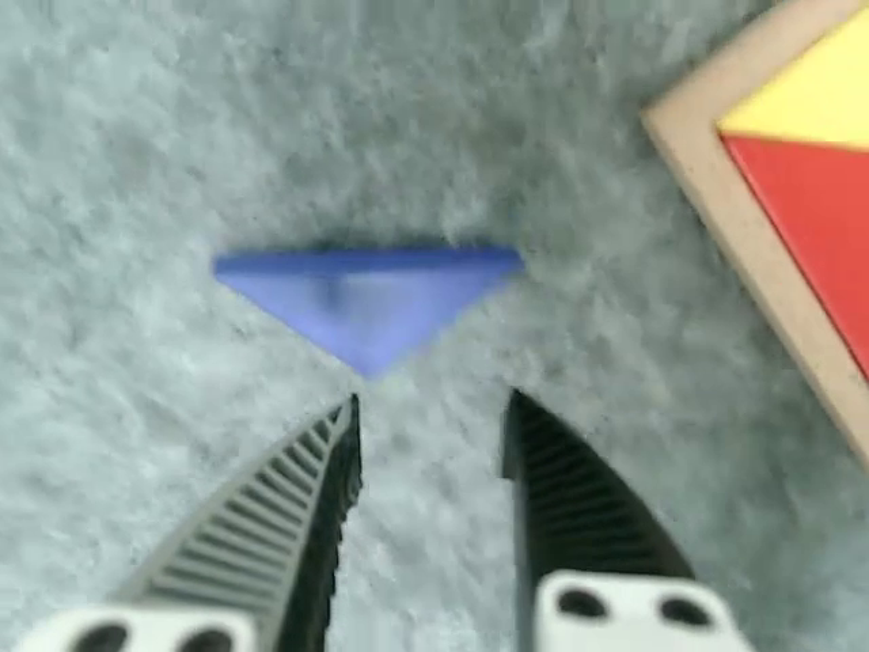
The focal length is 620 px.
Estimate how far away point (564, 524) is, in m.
0.091
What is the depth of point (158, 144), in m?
0.148
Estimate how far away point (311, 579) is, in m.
0.089
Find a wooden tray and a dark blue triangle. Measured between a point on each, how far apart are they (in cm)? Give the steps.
Wooden tray: at (750, 238), depth ~ 14.6 cm
Dark blue triangle: at (368, 300), depth ~ 14.8 cm
Difference in the image plane ~ 9.1 cm
Depth difference = 14.8 - 14.6 = 0.2 cm
Total distance = sqrt(difference in the image plane**2 + depth difference**2) = sqrt(9.1**2 + 0.2**2) = 9.1 cm
